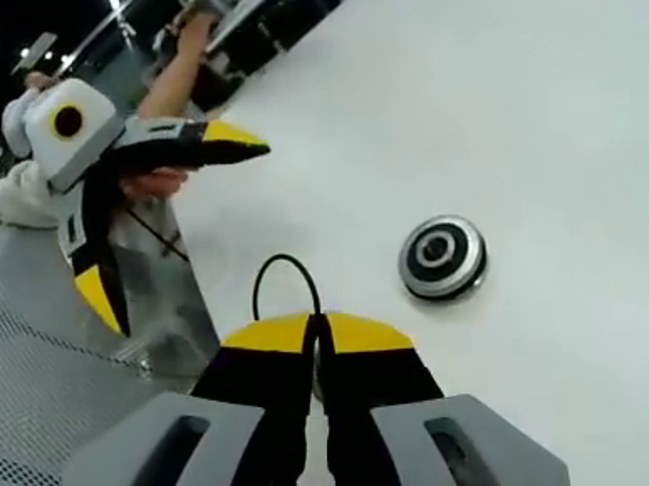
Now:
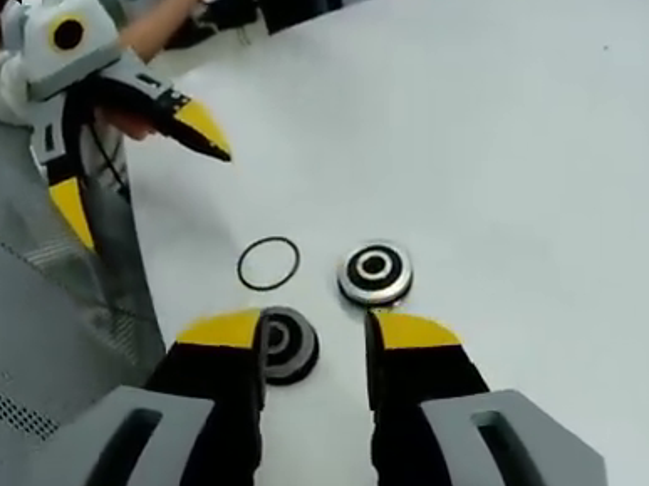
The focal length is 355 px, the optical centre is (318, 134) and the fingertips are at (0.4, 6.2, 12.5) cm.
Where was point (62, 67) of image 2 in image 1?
[74, 155]
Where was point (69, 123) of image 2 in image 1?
[90, 208]
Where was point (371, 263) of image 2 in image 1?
[432, 248]
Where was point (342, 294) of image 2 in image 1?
[409, 290]
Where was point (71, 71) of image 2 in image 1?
[83, 156]
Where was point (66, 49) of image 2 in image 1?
[71, 136]
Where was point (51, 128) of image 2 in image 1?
[72, 219]
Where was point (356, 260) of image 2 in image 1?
[415, 248]
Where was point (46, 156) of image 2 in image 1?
[71, 248]
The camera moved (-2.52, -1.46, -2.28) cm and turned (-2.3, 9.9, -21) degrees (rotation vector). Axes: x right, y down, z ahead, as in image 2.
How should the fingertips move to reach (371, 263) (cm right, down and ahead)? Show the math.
In image 1: (432, 248)
Lens distortion: small
Without the rotation = (432, 248) rotated by (2.3, -9.9, 21) degrees = (324, 251)
Parallax in x = 324 - 371 = -47 px
Pixels from centre = 324 - 318 = 6 px
Depth = (focal length * move right - pixels from centre * move ahead) / parallax = (355 * (-2.52) - 6 * (-2.28)) / (-47) = (-894.6 - (-13.68)) / (-47) = -880.92 / (-47) = 18.7 cm
Right of the camera: about 3.0 cm
Down from the camera: about 7.2 cm
From the fingertips = (right, down, depth) - fingertips = (3.0, 7.2, 18.7) - (0.4, 6.2, 12.5) = (2.6, 1.0, 6.2) cm
Is that point where the fingertips would close? no
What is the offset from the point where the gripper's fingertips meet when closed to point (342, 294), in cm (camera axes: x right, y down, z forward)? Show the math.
In image 1: (409, 290)
Lens distortion: significant, but it mostly cancels in the depth
Without the rotation = (409, 290) rotated by (2.3, -9.9, 21) degrees = (289, 282)
Parallax in x = 289 - 342 = -53 px
Pixels from centre = 289 - 318 = -29 px
Depth = (focal length * move right - pixels from centre * move ahead) / parallax = (355 * (-2.52) - (-29) * (-2.28)) / (-53) = (-894.6 - 66.12) / (-53) = -960.72 / (-53) = 18.1 cm
Right of the camera: about 1.4 cm
Down from the camera: about 8.8 cm
From the fingertips = (right, down, depth) - fingertips = (1.4, 8.8, 18.1) - (0.4, 6.2, 12.5) = (1.0, 2.6, 5.6) cm
Is that point where the fingertips would close? no
